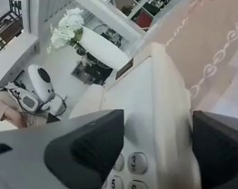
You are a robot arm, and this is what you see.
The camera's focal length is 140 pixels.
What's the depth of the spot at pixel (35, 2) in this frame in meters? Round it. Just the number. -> 2.4
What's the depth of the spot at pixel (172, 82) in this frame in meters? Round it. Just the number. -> 0.1
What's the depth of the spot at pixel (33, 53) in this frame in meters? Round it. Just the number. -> 4.6
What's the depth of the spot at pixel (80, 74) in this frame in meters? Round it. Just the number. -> 5.3
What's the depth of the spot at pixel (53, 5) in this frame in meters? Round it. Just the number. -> 3.4
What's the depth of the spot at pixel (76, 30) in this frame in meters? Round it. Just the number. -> 0.4
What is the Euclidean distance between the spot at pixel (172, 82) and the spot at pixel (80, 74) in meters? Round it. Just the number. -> 5.5
